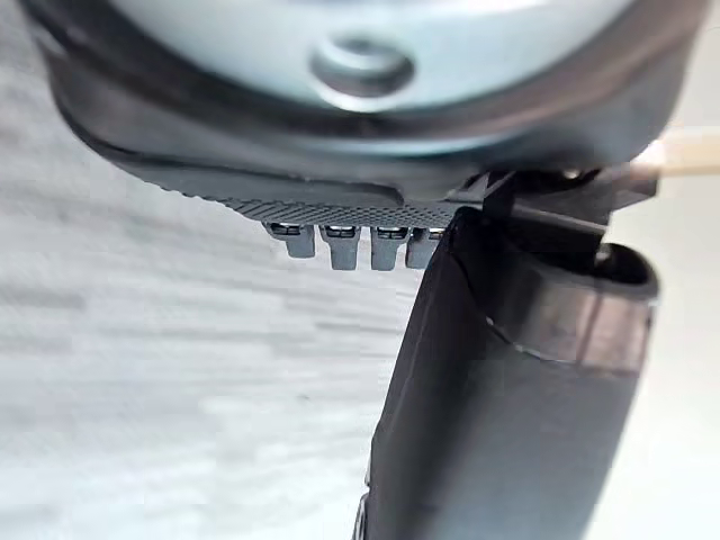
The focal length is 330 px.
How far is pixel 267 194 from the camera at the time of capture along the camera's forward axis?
0.073 meters

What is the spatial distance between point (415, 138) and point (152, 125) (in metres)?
0.042

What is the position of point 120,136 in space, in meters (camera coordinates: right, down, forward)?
(-0.042, -0.025, 0.056)

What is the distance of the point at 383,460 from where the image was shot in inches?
3.25

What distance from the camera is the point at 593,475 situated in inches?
2.34

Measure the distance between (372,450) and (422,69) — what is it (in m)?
0.090

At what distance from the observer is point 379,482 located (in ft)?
0.271

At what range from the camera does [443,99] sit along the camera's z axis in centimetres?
5.0

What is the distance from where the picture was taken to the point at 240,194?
73 millimetres

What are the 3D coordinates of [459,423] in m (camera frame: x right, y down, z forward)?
(0.015, 0.024, 0.061)

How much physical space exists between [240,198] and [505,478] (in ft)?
0.257

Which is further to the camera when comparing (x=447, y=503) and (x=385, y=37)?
(x=447, y=503)

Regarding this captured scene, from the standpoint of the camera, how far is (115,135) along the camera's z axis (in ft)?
0.182

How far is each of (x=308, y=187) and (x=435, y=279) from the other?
0.032m

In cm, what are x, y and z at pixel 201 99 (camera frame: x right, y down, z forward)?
(-2.6, -2.9, 5.1)

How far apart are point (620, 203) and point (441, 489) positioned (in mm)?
61

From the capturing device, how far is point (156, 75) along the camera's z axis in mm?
48

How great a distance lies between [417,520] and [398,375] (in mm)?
30

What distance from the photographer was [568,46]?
1.71 inches
